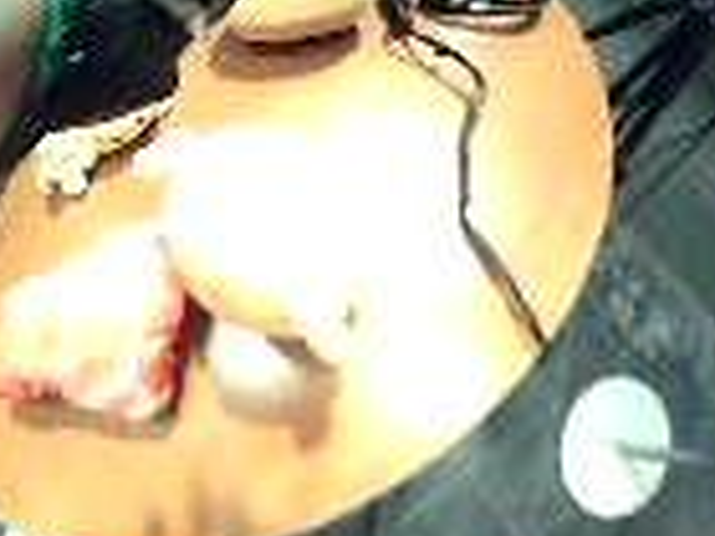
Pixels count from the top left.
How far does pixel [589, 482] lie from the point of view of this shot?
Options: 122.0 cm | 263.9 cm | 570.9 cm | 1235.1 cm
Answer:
122.0 cm
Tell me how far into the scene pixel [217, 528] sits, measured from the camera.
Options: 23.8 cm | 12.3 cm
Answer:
23.8 cm
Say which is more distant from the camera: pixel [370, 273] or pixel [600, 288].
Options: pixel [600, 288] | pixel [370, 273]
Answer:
pixel [600, 288]
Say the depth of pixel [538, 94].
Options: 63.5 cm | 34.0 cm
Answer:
34.0 cm
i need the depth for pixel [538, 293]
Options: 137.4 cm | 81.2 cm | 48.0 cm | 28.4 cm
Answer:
28.4 cm
